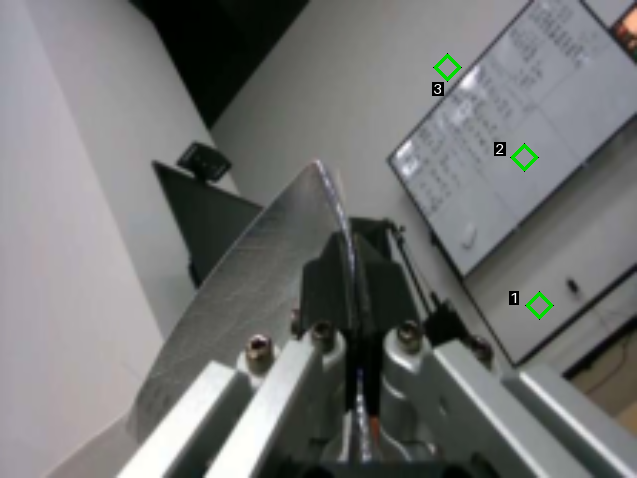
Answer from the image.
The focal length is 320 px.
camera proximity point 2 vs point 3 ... Point 2
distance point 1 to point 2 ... 0.89 m
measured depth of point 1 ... 2.50 m
